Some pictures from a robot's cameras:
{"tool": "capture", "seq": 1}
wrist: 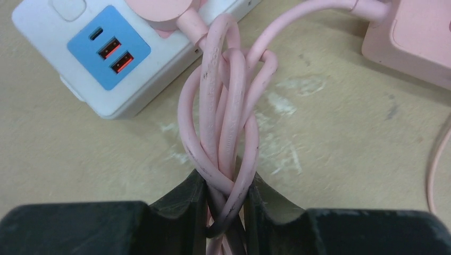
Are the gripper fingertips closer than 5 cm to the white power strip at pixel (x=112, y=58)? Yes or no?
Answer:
No.
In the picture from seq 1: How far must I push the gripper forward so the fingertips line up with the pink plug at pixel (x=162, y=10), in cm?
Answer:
3.8 cm.
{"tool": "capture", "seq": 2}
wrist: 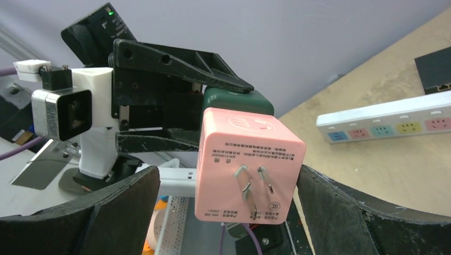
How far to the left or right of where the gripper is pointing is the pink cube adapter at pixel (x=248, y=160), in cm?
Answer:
Right 1.2 cm.
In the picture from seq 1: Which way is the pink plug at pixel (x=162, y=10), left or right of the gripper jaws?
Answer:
Left.
